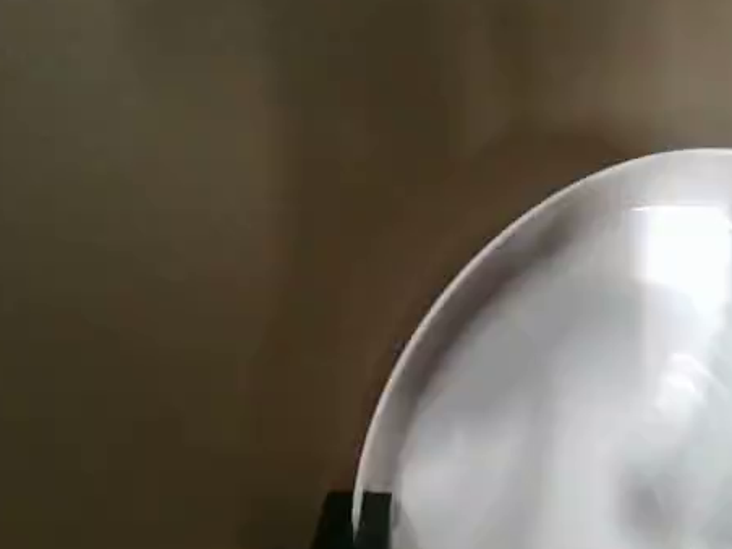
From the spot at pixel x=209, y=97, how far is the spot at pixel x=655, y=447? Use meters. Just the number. 0.15
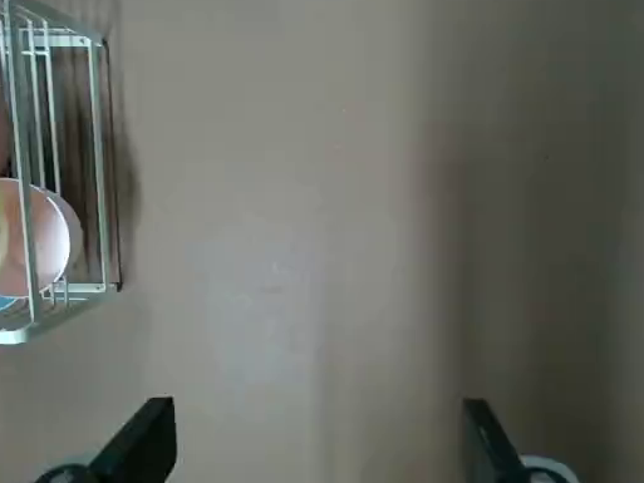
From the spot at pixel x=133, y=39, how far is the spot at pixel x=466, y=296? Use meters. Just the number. 0.50
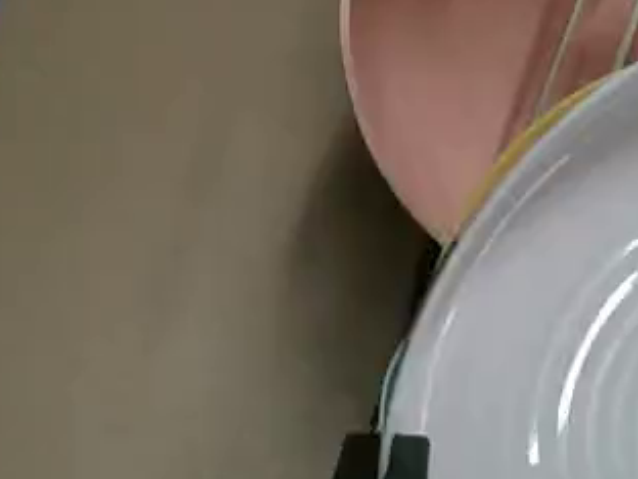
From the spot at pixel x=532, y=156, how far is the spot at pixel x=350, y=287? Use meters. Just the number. 0.27
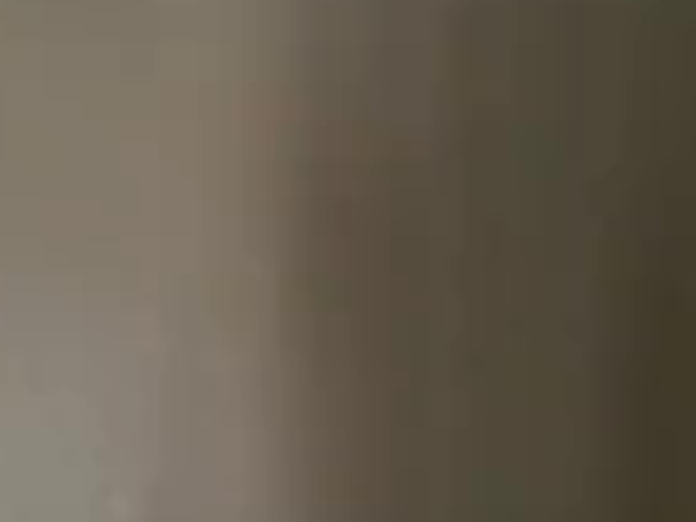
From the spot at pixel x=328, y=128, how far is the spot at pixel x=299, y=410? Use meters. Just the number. 0.17
